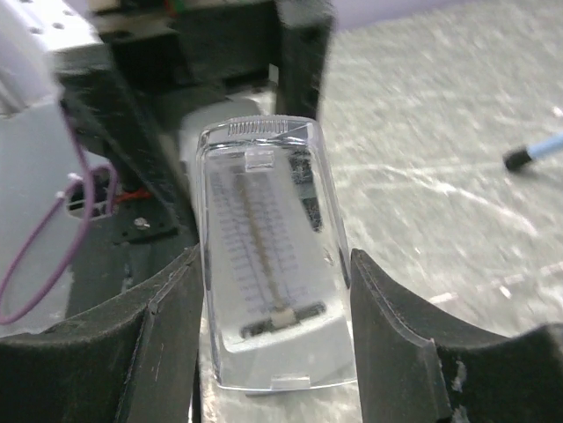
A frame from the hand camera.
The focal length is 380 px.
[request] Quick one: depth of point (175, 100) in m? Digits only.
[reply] 0.193
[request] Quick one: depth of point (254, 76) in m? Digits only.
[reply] 0.214
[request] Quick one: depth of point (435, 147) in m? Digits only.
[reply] 0.423
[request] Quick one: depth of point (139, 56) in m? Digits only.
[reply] 0.168
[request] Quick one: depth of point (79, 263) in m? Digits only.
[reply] 0.399
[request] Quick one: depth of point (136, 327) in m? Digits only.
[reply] 0.078
